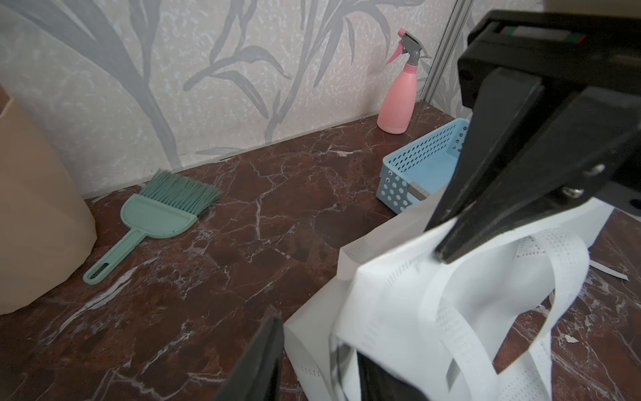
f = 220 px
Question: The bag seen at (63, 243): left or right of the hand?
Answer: left

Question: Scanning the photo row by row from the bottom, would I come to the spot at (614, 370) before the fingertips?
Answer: yes

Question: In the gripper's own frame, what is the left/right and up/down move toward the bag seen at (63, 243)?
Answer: left 30.6 cm and down 7.7 cm

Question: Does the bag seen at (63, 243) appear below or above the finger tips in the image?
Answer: above

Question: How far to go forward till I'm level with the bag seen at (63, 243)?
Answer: roughly 15.5 cm

